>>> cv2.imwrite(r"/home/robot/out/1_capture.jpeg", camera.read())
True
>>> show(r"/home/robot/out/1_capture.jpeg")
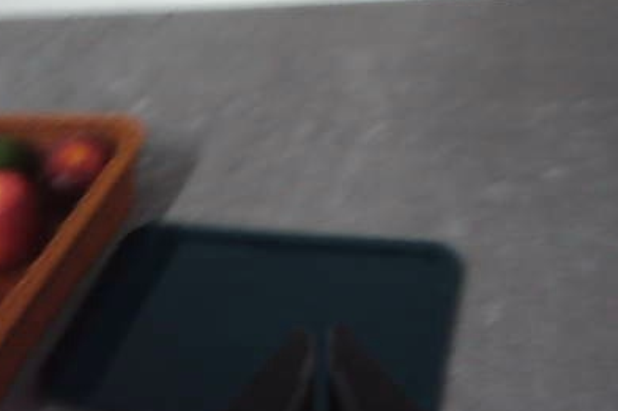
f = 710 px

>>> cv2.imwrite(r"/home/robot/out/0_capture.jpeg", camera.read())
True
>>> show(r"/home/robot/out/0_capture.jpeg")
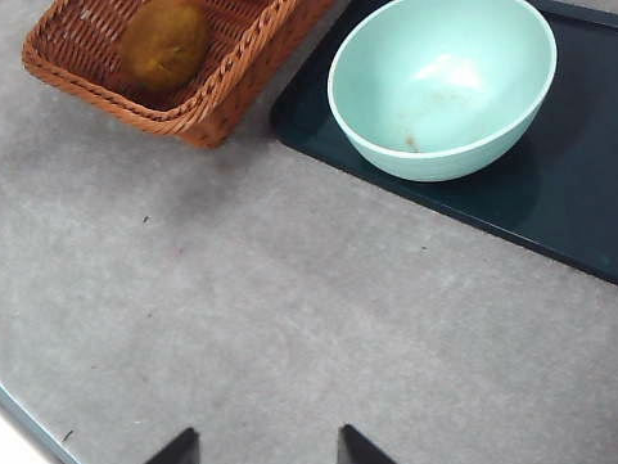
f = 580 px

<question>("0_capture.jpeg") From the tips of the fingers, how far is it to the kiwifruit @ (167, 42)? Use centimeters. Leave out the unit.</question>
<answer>36.7</answer>
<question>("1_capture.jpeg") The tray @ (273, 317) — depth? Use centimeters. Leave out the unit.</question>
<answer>48.1</answer>
